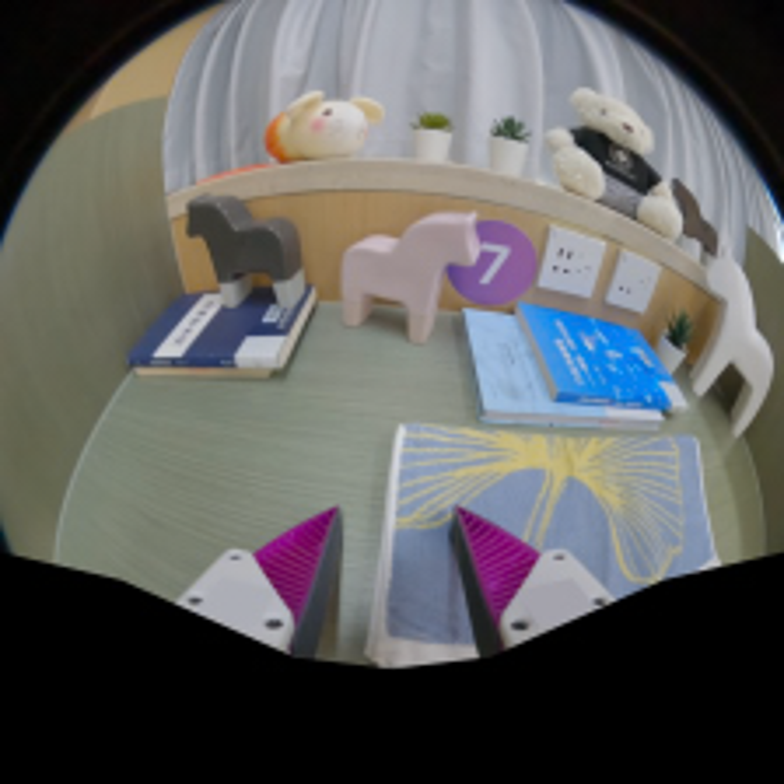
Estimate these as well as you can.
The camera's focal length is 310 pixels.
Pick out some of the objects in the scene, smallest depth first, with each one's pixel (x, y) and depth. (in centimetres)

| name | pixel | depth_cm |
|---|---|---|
| dark gray horse figurine | [239, 246] | 27.7 |
| pink horse figurine | [407, 271] | 28.8 |
| light blue book | [509, 376] | 28.8 |
| blue book | [582, 358] | 29.7 |
| blue book | [197, 334] | 30.0 |
| white power socket | [635, 278] | 30.7 |
| white power socket | [572, 264] | 31.8 |
| purple round sign | [505, 267] | 34.4 |

